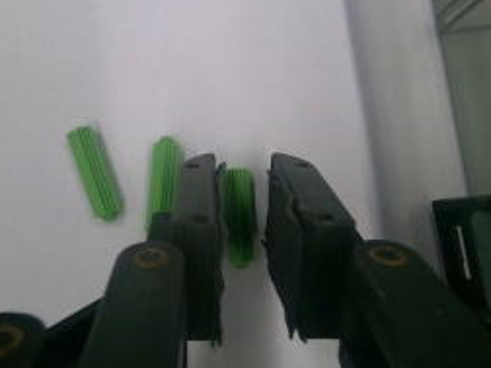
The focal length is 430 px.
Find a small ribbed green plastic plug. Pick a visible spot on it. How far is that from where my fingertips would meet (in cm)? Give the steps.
Where the fingertips would meet: at (239, 186), depth ≈ 11.2 cm
Small ribbed green plastic plug: at (90, 160), depth ≈ 11.1 cm
Forward = object depth - fingertip depth = 11.1 - 11.2 = -0.1 cm
Right of the fingertips ≈ -3.9 cm
Down from the fingertips ≈ -0.7 cm
Distance = √(forward² + right² + down²) = √((-0.1)² + (-3.9)² + (-0.7)²) = 4.0 cm
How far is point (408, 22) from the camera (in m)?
0.117
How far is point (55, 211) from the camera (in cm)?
11.5
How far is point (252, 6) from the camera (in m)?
0.119
